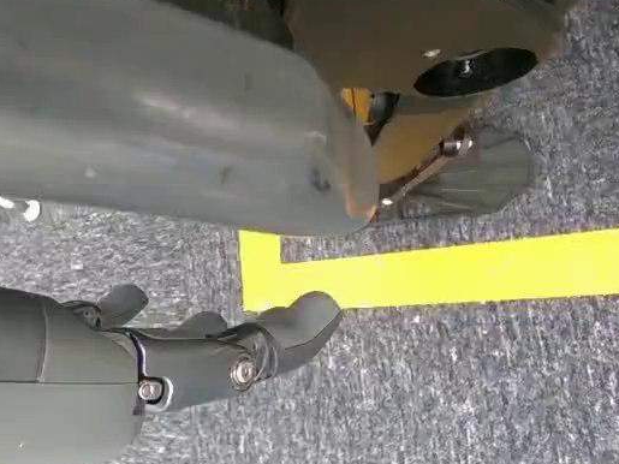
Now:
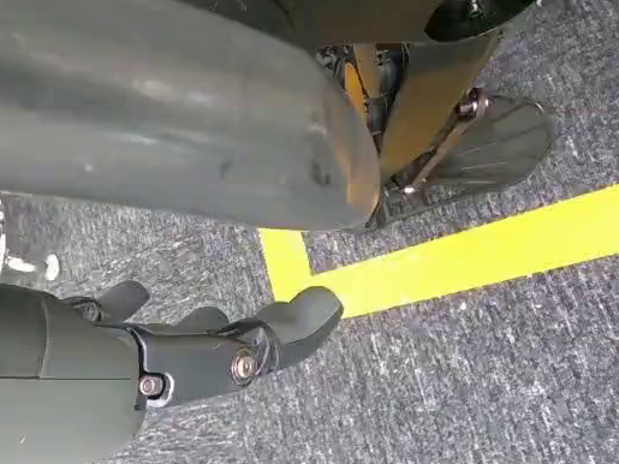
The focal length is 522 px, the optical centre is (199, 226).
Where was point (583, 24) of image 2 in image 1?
[586, 69]
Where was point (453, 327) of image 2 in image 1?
[404, 337]
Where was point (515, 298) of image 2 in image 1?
[465, 321]
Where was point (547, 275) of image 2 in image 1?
[499, 305]
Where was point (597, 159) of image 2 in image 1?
[569, 204]
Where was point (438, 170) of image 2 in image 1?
[418, 187]
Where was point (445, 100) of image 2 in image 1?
[431, 136]
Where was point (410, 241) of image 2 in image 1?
[380, 248]
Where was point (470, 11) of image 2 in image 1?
[462, 71]
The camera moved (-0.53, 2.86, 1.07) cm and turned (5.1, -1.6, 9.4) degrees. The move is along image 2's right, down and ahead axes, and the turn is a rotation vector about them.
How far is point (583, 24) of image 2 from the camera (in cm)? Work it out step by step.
Match in image 1: (586, 69)
Lens distortion: small
Corrected for the turn = (586, 69) rotated by (-5.1, 1.6, -9.4) degrees = (571, 54)
Disparity in y = 54 − 24 = 30 px
Pixels from centre = 54 − 226 = -172 px
Depth = (focal length × move down − pixels from centre × move ahead) ÷ disparity = (522 × 2.86 − (-172) × 1.07) ÷ 30 = (1492.92 − (-184.04)) ÷ 30 = 1676.96 ÷ 30 = 55.9 cm
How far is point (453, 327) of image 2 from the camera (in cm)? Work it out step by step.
Match in image 1: (404, 337)
Lens distortion: small
Corrected for the turn = (404, 337) rotated by (-5.1, 1.6, -9.4) degrees = (445, 350)
Disparity in y = 350 − 327 = 23 px
Pixels from centre = 350 − 226 = 124 px
Depth = (focal length × move down − pixels from centre × move ahead) ÷ disparity = (522 × 2.86 − 124 × 1.07) ÷ 23 = (1492.92 − 132.68) ÷ 23 = 1360.24 ÷ 23 = 59.1 cm
